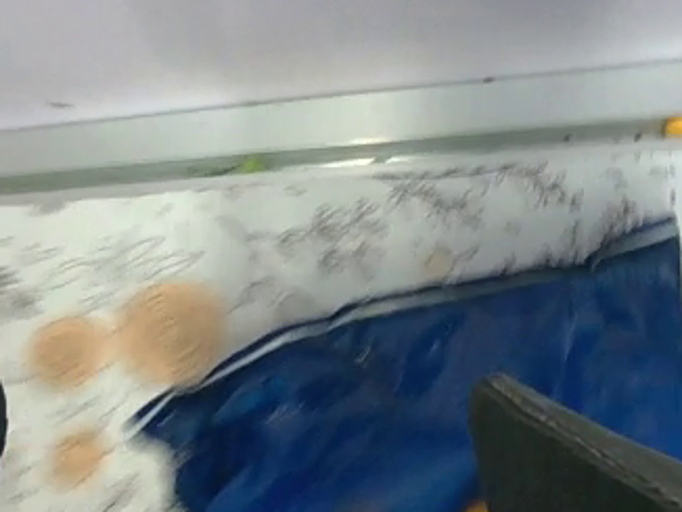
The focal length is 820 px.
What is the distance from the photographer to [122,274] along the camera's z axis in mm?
297

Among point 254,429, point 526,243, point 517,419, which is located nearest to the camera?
point 517,419

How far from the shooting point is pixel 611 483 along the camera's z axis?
0.318 feet

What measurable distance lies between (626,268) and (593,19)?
8.0cm

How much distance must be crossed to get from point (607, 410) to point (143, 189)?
0.584 feet

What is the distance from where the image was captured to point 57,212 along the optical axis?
0.308 m

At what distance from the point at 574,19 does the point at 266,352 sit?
14.6cm

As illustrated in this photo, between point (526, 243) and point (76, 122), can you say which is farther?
point (76, 122)

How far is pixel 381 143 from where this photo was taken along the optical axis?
30.2cm

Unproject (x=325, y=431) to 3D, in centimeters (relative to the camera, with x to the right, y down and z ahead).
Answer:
(-0.5, 5.3, 24.5)

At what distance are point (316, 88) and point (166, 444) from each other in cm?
13.9

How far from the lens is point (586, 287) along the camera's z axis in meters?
0.274

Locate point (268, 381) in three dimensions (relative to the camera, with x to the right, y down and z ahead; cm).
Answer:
(-2.4, 4.0, 26.2)

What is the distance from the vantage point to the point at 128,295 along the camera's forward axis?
294 mm

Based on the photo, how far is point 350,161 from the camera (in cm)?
30.5

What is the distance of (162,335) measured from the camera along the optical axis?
288 millimetres

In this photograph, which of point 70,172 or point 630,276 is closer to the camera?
point 630,276

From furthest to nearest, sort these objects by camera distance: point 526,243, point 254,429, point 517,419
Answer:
point 526,243 → point 254,429 → point 517,419

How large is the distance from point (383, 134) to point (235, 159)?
56 millimetres

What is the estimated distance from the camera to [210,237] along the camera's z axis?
29.7 centimetres

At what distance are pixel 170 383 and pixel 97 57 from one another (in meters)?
0.116

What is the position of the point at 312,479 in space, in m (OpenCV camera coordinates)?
(-0.008, 0.065, 0.236)
